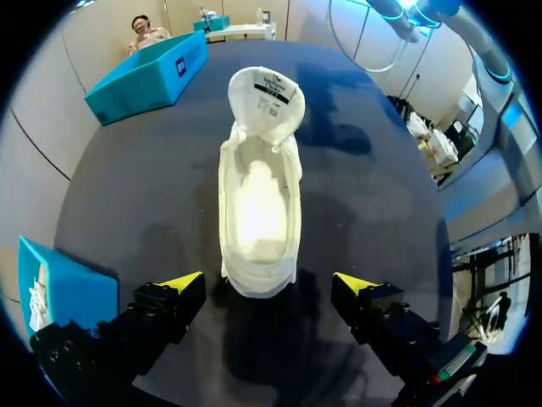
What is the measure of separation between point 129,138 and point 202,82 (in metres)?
0.257

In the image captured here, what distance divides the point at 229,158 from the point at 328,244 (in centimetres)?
17.1

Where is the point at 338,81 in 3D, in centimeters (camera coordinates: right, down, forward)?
(21.5, -39.1, 42.6)

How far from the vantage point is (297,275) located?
217mm

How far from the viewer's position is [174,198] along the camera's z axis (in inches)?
9.95

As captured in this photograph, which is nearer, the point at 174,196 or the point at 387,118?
the point at 174,196

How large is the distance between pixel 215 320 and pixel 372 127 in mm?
481

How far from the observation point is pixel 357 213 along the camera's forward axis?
10.01 inches

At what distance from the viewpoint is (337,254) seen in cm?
22.9

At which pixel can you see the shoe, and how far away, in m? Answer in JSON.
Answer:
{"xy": [258, 213], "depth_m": 0.235}

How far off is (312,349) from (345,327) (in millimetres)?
53

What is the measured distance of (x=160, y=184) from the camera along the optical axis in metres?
0.262

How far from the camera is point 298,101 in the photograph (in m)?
0.125

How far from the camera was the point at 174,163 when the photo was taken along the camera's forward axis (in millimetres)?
279

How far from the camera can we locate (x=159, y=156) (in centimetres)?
28.6

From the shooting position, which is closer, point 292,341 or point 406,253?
point 292,341

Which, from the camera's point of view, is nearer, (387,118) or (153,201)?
(153,201)

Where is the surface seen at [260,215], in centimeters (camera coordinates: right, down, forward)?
(-1.1, 1.0, 23.3)
